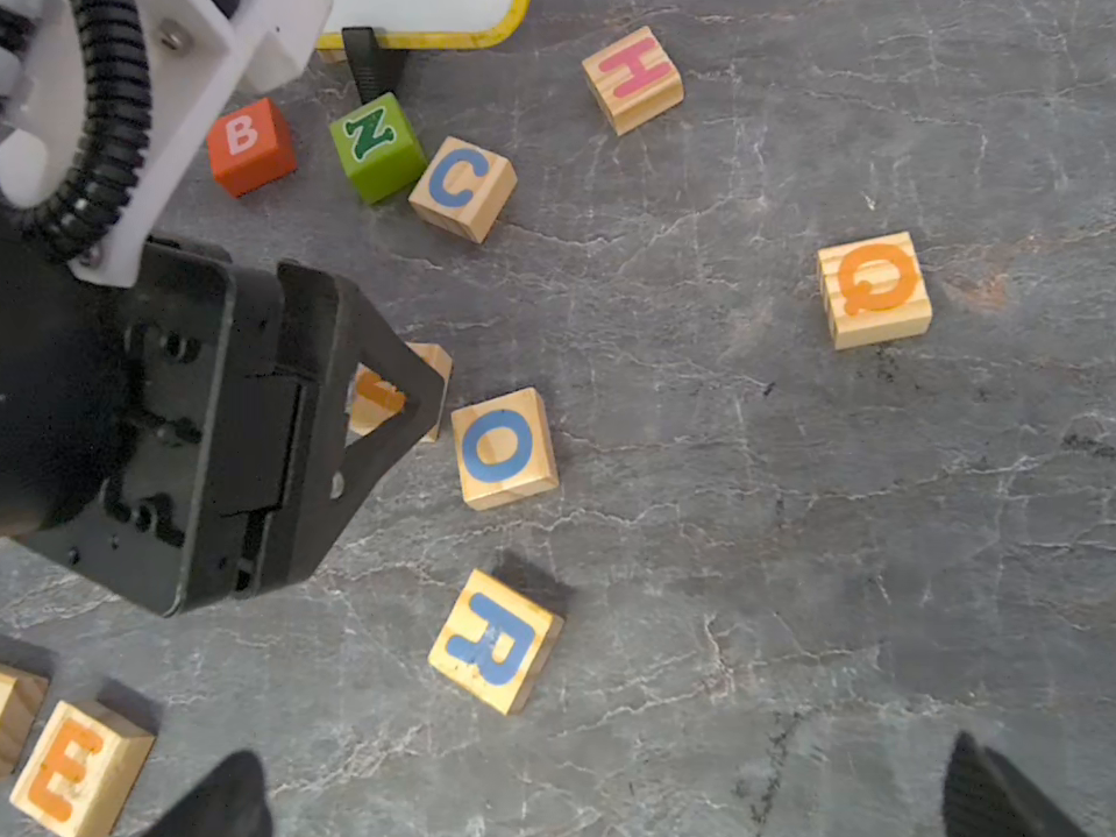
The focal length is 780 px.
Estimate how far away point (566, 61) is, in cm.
33.2
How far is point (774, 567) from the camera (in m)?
0.242
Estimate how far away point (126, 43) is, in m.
0.131
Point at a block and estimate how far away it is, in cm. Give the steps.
Position in the image: (492, 647)
Edges: (449, 617), (539, 670)
Span in pixels = sqrt((539 - 449)**2 + (670 - 617)**2) = 104 px
Real span ~ 3.1 cm
Depth = focal length * real span / span in pixels = 780 * 3.1 / 104 = 23.2 cm
